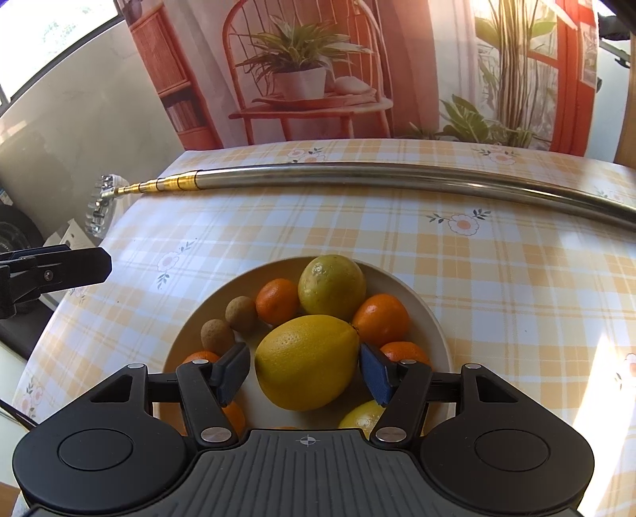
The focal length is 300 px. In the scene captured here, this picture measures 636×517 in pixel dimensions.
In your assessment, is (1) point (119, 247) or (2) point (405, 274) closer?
(2) point (405, 274)

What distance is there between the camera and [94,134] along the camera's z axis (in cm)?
89.2

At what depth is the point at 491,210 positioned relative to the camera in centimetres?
25.4

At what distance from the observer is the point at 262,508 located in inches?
1.48

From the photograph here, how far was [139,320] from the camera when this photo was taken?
0.902 ft

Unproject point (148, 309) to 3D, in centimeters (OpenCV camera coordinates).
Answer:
(-16.5, 3.3, 28.2)

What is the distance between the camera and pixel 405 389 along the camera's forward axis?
7.8 cm

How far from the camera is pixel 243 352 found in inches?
4.75

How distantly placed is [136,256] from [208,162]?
0.224m

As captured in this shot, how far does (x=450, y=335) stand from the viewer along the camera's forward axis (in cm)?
19.2

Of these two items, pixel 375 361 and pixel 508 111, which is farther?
pixel 508 111

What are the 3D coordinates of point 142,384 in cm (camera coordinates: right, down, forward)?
(-4.7, 3.1, 7.3)

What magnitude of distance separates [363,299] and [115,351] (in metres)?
0.250

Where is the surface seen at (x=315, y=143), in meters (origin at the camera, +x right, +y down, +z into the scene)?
(0.016, -0.211, 0.430)

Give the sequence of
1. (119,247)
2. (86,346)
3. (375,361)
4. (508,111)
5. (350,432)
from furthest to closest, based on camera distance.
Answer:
1. (508,111)
2. (119,247)
3. (86,346)
4. (375,361)
5. (350,432)

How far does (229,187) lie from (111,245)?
21.4 centimetres

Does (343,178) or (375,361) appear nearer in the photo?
(375,361)

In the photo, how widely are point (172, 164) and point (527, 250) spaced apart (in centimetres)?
61.6

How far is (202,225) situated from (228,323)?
18.0 cm

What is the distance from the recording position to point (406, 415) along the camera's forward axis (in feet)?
0.212

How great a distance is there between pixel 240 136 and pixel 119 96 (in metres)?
0.618

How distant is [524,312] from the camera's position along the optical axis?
18.3 centimetres

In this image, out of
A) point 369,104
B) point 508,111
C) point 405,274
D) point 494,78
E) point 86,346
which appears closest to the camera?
point 405,274
